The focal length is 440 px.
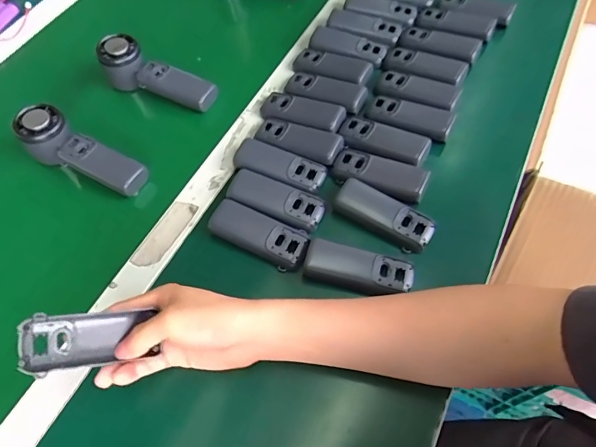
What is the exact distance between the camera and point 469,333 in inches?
13.45

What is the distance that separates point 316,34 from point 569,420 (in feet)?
1.866

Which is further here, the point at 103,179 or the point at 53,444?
the point at 53,444

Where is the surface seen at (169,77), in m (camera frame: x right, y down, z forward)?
(-0.166, -0.189, 0.567)

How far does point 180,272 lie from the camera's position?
0.479m

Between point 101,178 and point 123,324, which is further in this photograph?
point 101,178

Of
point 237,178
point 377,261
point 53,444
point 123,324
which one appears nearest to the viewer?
point 123,324

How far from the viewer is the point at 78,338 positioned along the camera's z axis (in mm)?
360

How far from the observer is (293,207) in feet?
1.524

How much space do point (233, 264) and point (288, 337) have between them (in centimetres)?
14.4

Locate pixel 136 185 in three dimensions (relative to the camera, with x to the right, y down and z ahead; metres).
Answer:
(-0.184, -0.043, 0.499)

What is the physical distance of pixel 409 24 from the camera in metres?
0.616

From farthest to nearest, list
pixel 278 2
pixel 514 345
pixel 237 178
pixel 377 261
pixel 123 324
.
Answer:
pixel 278 2 → pixel 237 178 → pixel 377 261 → pixel 123 324 → pixel 514 345

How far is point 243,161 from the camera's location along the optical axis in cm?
49.7

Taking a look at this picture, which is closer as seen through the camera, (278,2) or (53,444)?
(278,2)

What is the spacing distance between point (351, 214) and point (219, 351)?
0.632ft

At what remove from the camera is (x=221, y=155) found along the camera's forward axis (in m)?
0.529

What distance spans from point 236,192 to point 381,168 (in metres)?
0.162

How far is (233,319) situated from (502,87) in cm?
66.0

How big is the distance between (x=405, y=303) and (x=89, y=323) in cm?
26.3

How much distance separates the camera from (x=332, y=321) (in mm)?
364

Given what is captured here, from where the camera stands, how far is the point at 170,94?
569mm

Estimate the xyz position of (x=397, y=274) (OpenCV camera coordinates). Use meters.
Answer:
(0.096, 0.050, 0.423)
